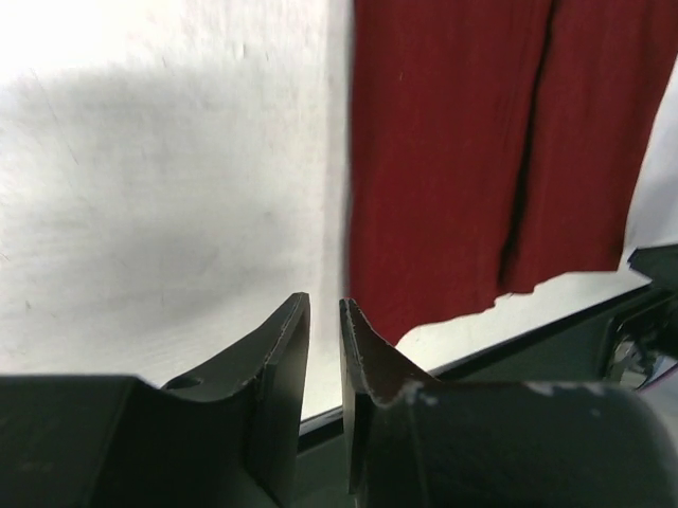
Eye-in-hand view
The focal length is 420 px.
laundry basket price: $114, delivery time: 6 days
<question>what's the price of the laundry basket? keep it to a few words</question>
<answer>$114</answer>
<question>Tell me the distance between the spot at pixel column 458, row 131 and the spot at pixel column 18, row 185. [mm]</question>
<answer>180 millimeters</answer>
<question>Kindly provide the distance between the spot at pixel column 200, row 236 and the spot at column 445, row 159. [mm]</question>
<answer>122 millimeters</answer>
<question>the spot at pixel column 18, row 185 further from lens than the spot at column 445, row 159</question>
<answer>no</answer>
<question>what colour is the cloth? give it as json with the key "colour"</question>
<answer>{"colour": "dark red"}</answer>
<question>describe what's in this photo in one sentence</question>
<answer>a dark gripper's two fingers point toward a piece of dark red fabric lying on a pale, slightly marked surface, with a dark edge running along the lower right.</answer>
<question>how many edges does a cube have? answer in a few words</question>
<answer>12 edges</answer>
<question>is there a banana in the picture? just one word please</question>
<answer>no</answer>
